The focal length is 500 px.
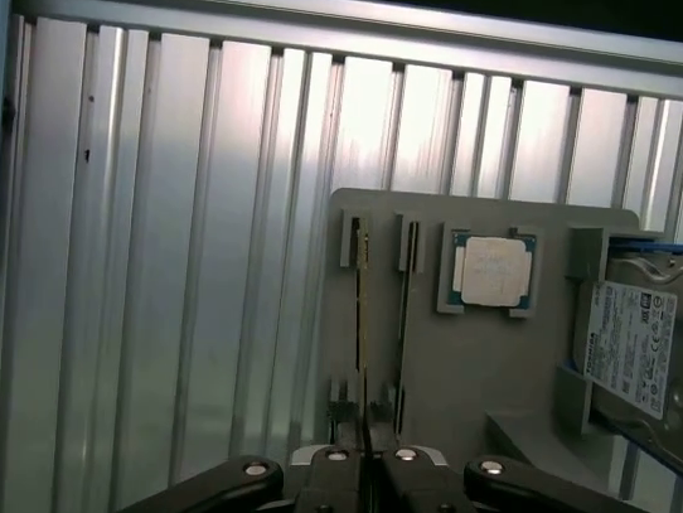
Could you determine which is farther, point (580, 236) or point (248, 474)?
point (580, 236)

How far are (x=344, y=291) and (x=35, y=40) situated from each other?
0.852 ft

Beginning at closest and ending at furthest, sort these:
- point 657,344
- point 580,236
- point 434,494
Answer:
1. point 434,494
2. point 657,344
3. point 580,236

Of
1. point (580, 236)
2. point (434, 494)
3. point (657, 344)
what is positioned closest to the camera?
point (434, 494)

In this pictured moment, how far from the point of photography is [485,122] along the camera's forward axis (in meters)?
0.331

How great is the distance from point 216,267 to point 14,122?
6.37 inches

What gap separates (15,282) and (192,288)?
0.117 meters

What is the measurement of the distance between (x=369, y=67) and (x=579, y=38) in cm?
14.1

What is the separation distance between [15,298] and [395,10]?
1.031 ft

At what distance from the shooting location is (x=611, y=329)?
11.17 inches

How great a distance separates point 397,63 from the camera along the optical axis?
33.0 cm

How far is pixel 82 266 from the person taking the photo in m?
0.327

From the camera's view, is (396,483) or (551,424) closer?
(396,483)

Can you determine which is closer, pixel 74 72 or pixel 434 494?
pixel 434 494

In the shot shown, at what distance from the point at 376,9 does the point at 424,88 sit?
0.197 feet

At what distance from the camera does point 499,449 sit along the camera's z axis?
33.4 centimetres

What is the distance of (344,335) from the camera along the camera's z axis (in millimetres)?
326

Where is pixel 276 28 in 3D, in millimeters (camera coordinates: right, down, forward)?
(-42, -149, 324)

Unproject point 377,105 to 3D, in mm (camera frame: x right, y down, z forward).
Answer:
(24, -99, 328)

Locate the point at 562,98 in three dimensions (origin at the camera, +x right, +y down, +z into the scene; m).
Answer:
(0.148, -0.105, 0.331)

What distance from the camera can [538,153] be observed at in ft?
1.090

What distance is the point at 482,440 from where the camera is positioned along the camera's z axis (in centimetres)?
33.4

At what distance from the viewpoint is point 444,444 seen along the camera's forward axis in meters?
0.332
